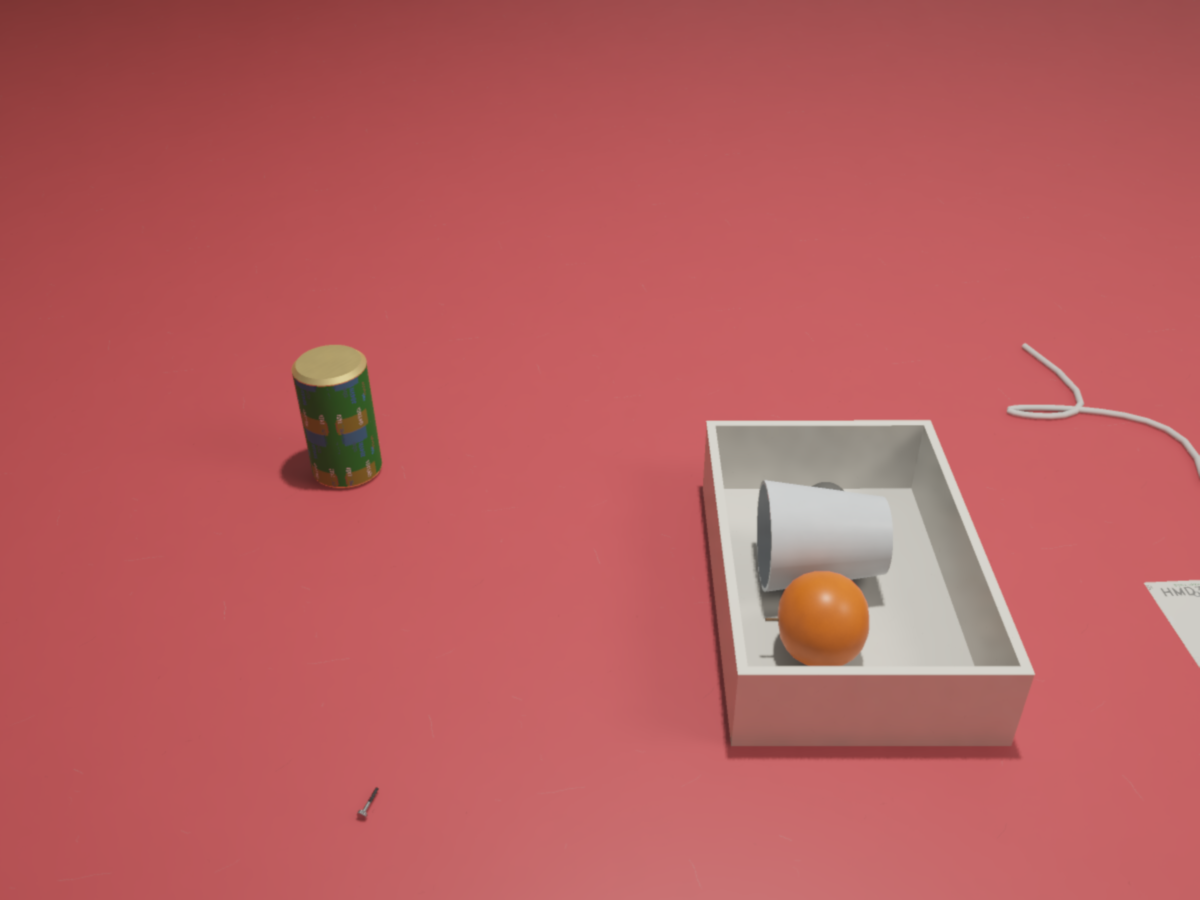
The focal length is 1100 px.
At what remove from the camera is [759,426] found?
3.211ft

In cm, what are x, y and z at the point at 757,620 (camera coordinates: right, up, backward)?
(12.7, -13.7, -88.4)

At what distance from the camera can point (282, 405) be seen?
1.145m

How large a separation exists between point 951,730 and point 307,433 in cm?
60.2

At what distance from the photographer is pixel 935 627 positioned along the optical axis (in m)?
0.876

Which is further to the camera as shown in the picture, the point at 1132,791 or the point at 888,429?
the point at 888,429

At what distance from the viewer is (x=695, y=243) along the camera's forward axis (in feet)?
4.740

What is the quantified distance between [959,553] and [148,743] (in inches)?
24.93

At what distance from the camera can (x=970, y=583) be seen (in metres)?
0.852

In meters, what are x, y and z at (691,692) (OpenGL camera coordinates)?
(0.069, -0.183, -0.828)

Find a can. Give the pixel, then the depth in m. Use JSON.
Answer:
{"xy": [337, 415], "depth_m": 0.978}

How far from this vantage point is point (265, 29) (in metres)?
2.267

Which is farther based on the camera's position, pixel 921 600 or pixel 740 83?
pixel 740 83

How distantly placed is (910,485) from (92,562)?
2.406ft

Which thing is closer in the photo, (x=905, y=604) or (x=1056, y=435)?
(x=905, y=604)

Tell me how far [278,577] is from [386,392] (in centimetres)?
28.9

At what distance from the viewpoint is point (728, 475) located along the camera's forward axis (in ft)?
3.320

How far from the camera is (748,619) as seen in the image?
885 millimetres
